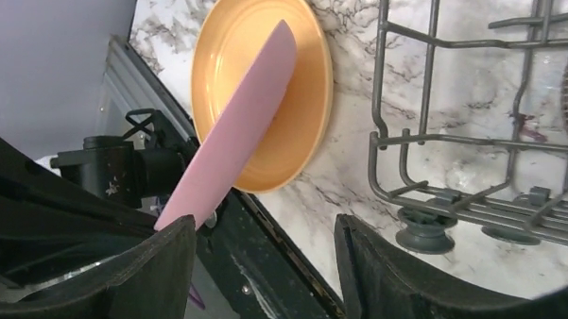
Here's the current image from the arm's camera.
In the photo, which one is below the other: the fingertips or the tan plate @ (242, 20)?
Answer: The fingertips appear below the tan plate @ (242, 20) in the photo.
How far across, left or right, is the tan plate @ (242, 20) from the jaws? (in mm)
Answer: To be in line with the tan plate @ (242, 20), the fingertips should slide 32 mm to the left.
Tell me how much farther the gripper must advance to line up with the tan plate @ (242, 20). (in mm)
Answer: The along-axis distance from the fingertips to the tan plate @ (242, 20) works out to 277 mm.
